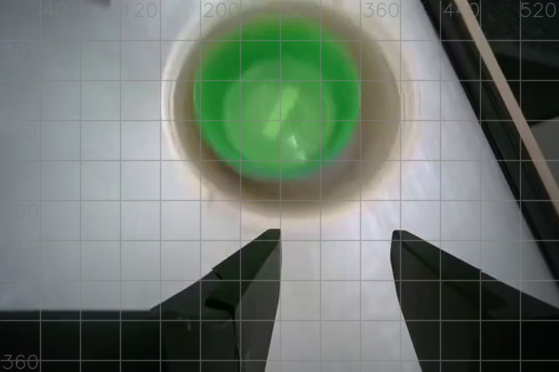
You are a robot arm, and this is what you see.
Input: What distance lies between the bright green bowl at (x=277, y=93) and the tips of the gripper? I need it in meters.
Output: 0.192m
